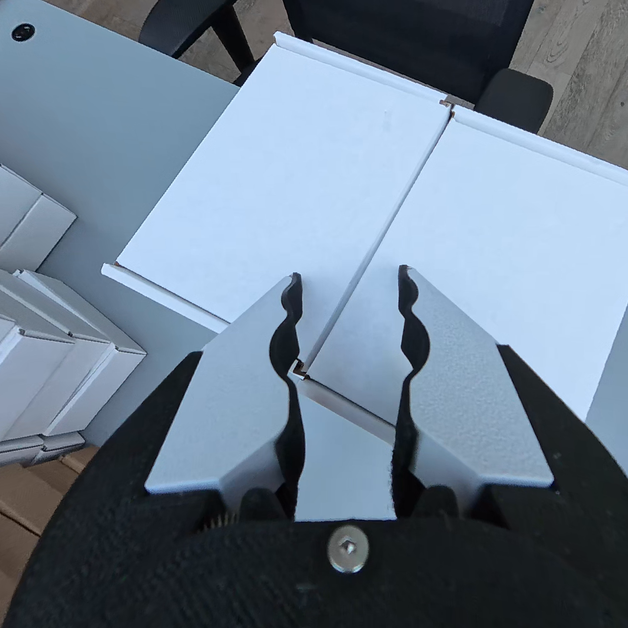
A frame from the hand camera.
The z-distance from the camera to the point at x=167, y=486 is 6.7 cm.
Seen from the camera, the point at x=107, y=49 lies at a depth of 55.6 cm.
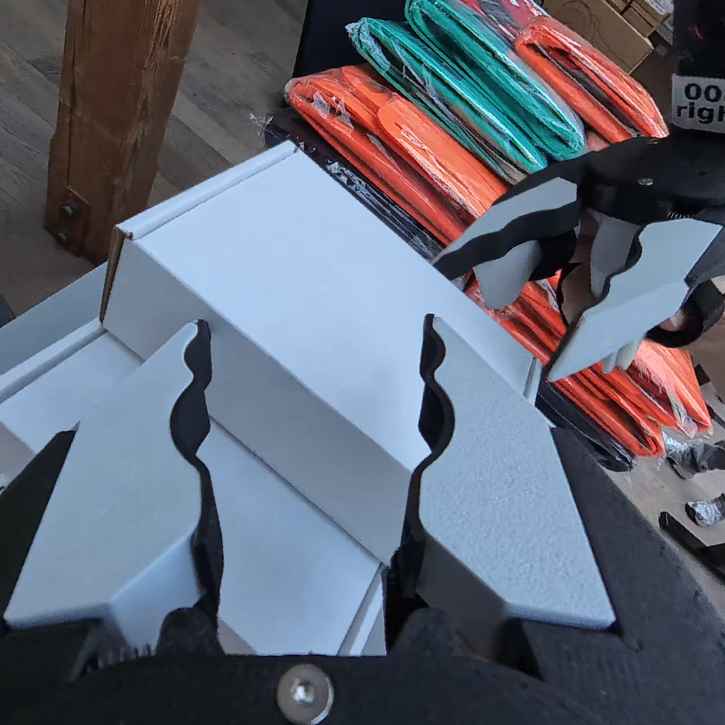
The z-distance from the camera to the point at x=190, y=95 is 199.1 cm.
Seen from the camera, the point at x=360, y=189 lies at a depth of 63.5 cm.
